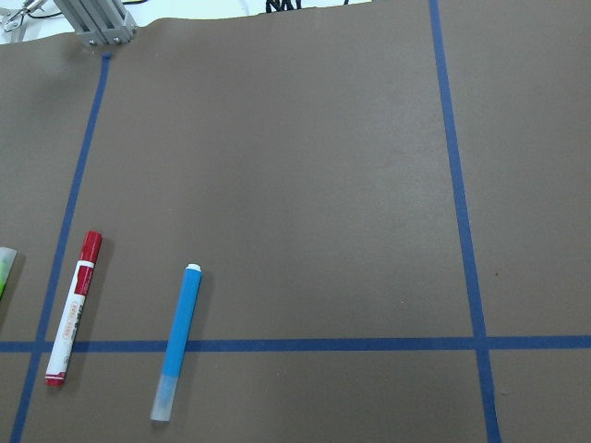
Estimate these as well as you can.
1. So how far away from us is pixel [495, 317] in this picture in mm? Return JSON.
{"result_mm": 353}
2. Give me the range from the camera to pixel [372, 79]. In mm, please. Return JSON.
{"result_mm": 468}
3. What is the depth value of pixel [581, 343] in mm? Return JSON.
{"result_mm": 336}
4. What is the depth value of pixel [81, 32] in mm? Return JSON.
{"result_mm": 529}
